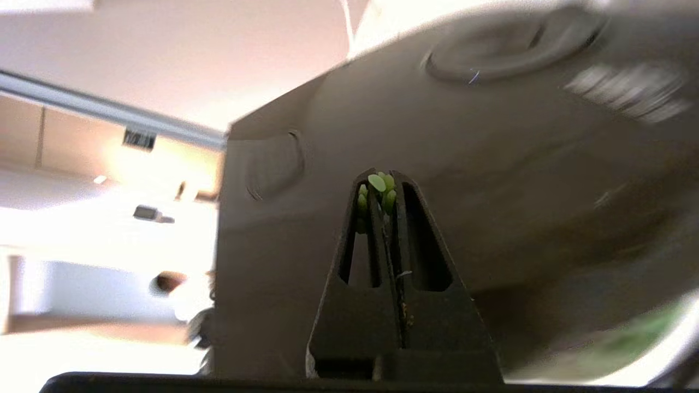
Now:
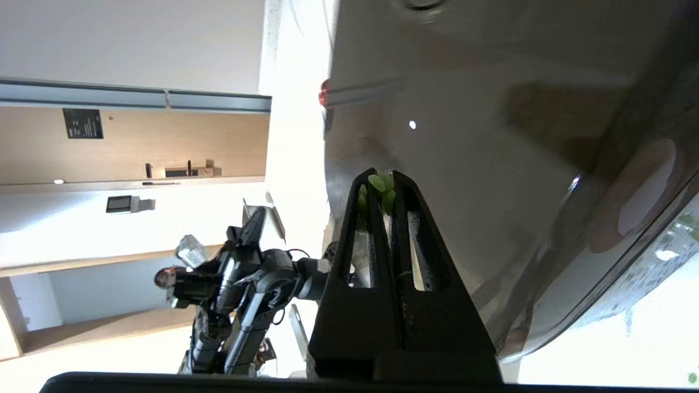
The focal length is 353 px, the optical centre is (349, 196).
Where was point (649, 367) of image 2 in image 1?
out of view
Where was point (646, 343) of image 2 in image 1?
out of view
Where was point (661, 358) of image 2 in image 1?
out of view
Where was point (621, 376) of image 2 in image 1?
out of view
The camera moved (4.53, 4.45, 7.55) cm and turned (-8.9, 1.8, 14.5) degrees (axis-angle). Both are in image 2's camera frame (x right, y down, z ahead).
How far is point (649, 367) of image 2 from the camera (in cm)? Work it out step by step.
In image 1: out of view, so can't triangulate
Depth by eye ≈ 28.9 cm
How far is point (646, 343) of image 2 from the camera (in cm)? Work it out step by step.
In image 1: out of view, so can't triangulate
Depth by eye ≈ 28.9 cm
